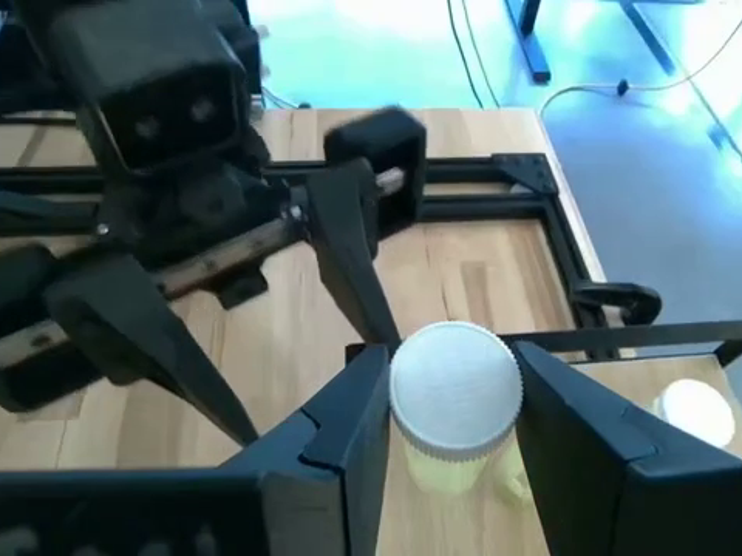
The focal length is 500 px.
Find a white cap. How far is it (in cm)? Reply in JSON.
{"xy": [453, 365], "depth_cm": 9.5}
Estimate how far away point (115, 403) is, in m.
0.380
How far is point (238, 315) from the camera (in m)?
0.433
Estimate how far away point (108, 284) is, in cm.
15.9
